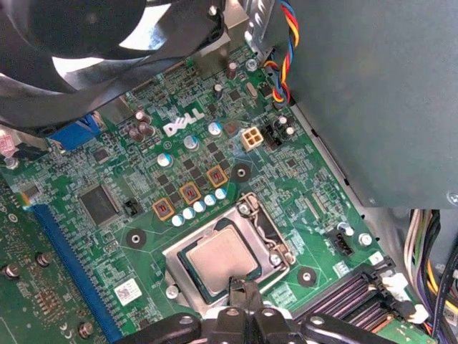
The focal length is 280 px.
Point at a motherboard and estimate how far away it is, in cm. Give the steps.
Pixel: (204, 188)
Edge pixels: (83, 294), (318, 151)
Size in pixels = √((318 - 83)² + (294 - 151)²) = 275 px
Actual size ≈ 16.1 cm
Distance = focal length × actual size / size in pixels = 280 × 16.1 / 275 = 16.4 cm
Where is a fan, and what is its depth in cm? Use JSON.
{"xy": [41, 99], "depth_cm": 10.7}
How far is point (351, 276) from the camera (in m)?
0.170
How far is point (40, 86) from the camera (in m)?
0.105
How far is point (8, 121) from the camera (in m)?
0.098
